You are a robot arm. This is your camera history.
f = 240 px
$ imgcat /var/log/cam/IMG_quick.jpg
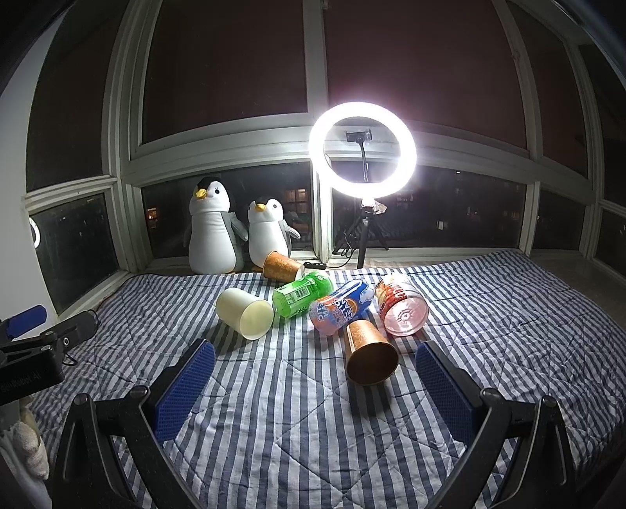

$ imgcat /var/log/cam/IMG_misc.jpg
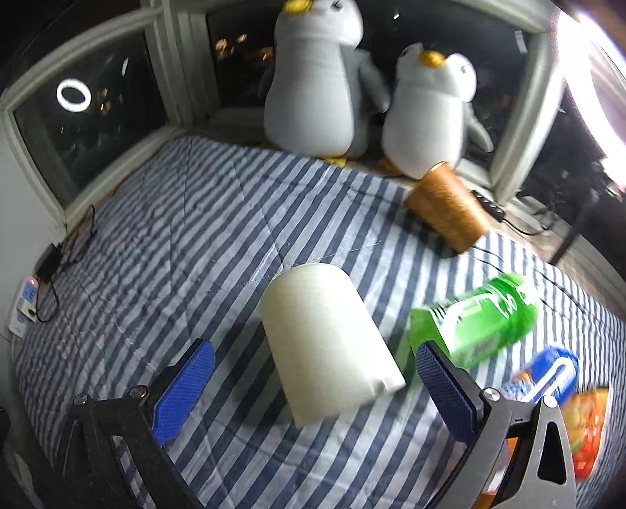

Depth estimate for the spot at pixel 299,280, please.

0.153 m

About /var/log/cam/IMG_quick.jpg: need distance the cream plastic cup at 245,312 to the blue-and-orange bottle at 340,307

0.162 m

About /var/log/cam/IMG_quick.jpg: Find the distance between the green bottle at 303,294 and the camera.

0.475 m

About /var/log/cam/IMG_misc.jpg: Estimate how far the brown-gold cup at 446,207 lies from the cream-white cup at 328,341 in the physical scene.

0.182 m

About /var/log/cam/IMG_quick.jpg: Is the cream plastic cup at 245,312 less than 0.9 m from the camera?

Yes

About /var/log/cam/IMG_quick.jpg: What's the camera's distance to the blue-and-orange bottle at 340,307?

0.412 m

